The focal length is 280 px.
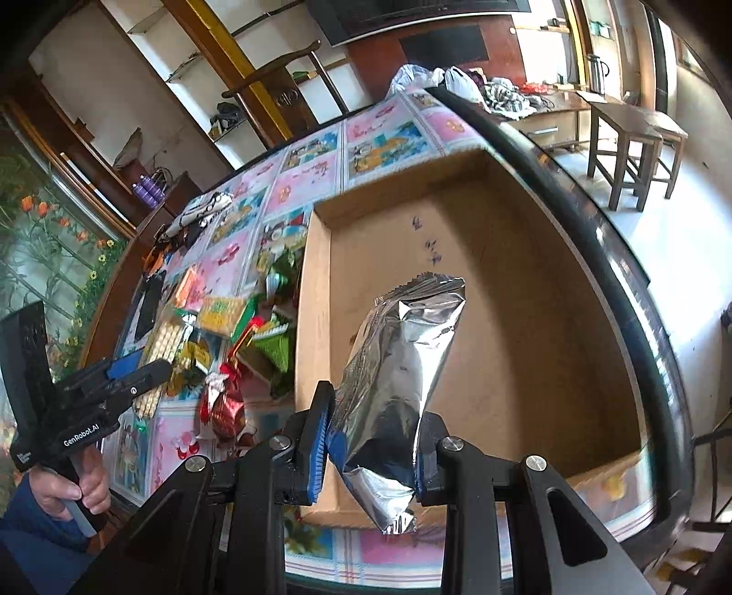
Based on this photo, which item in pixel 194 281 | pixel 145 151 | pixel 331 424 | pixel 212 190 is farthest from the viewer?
pixel 145 151

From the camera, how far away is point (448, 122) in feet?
1.147

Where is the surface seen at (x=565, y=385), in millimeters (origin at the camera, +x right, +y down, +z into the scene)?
(134, 46, 145)

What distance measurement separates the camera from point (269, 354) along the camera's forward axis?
21.9 cm

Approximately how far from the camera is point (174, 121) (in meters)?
1.122

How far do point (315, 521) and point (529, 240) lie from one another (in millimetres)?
264

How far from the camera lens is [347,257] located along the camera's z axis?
0.931ft

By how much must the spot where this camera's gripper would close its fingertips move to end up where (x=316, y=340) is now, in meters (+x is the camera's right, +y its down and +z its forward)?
(-0.038, -0.016, 0.098)

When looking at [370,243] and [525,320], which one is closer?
[525,320]

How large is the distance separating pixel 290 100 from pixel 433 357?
125.5 centimetres

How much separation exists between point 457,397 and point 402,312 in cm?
10.8

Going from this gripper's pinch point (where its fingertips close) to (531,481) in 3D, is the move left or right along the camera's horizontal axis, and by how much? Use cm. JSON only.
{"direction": "right", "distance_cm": 4.5}

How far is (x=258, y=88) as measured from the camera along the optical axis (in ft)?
3.458

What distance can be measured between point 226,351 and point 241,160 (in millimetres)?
1596

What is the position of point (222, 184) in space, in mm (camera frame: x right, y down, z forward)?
(-392, -373, 664)

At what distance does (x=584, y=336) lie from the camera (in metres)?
0.146

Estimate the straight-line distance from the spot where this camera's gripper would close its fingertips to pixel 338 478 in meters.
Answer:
0.097

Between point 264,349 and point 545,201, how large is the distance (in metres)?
0.305

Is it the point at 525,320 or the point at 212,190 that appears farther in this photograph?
the point at 212,190

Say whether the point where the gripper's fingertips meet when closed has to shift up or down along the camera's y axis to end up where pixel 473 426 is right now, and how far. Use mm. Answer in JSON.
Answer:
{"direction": "down", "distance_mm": 35}

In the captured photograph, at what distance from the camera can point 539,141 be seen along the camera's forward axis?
1142 millimetres

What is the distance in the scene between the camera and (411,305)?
0.326 feet

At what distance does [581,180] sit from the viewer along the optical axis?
1051 millimetres

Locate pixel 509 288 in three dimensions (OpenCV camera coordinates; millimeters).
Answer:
(114, -21, 195)

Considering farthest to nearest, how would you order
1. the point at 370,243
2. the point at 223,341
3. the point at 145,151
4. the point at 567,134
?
the point at 145,151
the point at 567,134
the point at 223,341
the point at 370,243

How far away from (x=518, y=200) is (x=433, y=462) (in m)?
0.233
